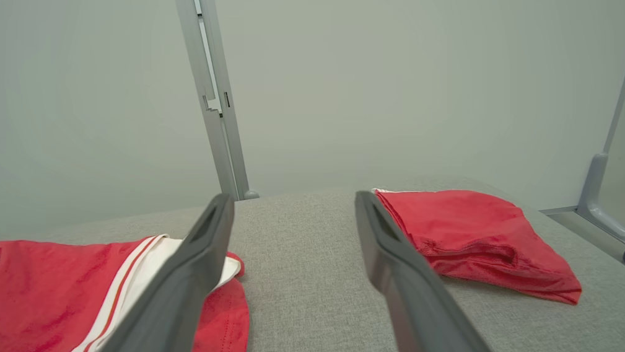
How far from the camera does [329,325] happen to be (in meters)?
0.251

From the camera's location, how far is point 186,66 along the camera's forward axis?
2.027 ft

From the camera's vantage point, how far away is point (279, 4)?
0.609 metres

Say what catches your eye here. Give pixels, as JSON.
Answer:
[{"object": "garment", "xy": [30, 283]}]

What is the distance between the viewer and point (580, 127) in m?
0.792

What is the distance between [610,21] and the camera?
27.35 inches

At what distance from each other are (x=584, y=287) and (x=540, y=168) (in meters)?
0.655

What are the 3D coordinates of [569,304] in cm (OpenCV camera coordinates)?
(21.4, 10.7, 26.6)

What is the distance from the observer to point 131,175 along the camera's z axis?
67.6 cm

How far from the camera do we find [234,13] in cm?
60.4

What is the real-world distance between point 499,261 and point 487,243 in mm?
19

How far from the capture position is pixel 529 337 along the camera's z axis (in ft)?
0.788

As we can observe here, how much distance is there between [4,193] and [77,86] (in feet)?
1.112

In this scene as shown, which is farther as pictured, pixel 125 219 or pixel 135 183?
pixel 135 183

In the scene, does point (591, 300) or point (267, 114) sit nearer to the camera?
point (591, 300)

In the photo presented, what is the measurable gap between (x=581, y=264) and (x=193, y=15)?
70.5cm

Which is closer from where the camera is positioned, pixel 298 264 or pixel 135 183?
pixel 298 264

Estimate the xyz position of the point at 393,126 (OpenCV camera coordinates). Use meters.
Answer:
(0.187, -0.116, 0.732)
